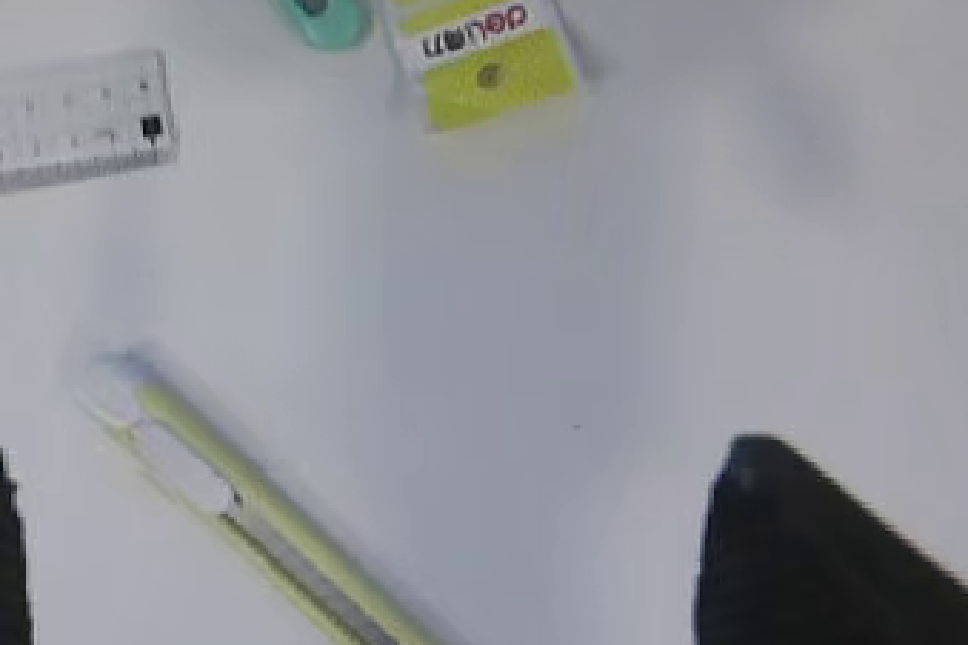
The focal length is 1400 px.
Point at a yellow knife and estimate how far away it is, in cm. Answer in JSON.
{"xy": [289, 555], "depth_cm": 33.2}
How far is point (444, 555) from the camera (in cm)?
33.1
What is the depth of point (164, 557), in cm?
34.6
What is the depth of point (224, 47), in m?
0.35
